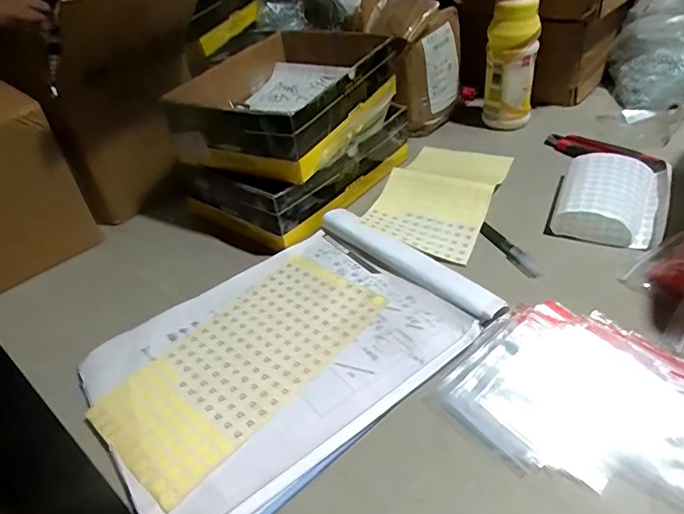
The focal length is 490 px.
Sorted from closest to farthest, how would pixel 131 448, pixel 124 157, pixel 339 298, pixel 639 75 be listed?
1. pixel 131 448
2. pixel 339 298
3. pixel 124 157
4. pixel 639 75

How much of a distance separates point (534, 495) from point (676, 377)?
0.144 m

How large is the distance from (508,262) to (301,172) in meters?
0.227

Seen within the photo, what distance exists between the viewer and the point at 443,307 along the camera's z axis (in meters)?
0.433

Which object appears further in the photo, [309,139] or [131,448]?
[309,139]

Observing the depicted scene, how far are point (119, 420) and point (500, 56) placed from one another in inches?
23.57

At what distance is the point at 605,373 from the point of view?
14.65 inches

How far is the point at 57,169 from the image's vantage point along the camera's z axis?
51.1 centimetres

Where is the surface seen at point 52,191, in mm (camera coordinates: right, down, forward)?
(-315, -71, 537)

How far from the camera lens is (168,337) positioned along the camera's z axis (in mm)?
449

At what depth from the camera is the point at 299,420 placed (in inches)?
14.40

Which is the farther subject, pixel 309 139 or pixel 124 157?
pixel 124 157

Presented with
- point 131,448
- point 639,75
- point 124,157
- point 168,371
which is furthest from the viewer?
point 639,75

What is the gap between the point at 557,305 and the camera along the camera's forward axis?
42.4 centimetres

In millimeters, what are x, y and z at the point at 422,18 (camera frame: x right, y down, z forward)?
(102, -302, 626)

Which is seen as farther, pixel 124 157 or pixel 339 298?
pixel 124 157

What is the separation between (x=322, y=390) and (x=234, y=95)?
400 millimetres

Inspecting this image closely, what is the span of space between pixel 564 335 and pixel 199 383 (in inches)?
11.79

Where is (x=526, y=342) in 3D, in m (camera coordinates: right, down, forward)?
(0.149, 0.069, 0.398)

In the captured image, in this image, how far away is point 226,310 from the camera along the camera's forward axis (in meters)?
0.466

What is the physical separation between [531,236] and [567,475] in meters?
0.251

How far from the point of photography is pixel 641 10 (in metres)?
0.717

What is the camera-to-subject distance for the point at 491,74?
0.667 metres
